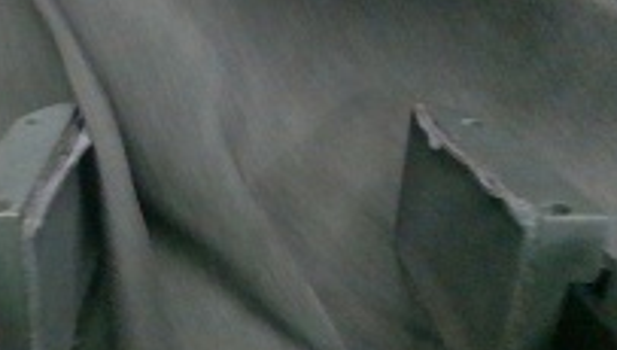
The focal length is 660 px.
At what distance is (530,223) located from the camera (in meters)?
0.08

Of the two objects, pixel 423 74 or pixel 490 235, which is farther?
pixel 423 74

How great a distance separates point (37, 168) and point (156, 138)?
36mm

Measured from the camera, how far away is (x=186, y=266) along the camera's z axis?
0.12m

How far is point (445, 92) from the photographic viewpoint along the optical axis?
0.14m

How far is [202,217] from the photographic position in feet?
0.38

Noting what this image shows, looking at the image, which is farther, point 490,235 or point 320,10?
point 320,10

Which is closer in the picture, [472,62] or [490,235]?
[490,235]

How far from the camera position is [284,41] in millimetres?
137

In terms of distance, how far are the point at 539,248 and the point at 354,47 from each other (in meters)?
0.07

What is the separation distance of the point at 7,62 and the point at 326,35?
65 millimetres

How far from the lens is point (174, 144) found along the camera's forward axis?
0.12 metres

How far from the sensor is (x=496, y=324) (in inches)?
3.38

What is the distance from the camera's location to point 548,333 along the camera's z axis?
84mm

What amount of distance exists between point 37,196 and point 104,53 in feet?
0.16

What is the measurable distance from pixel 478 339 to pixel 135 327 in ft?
0.17

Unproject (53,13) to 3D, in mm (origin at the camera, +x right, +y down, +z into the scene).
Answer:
(-48, -31, 119)

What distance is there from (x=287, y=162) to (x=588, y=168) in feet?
0.19

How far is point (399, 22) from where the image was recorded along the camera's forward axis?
142mm

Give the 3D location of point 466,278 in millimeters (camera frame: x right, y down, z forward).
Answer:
(21, 14, 93)

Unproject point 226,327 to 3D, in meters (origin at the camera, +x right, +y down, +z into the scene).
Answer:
(-0.014, 0.026, 0.114)
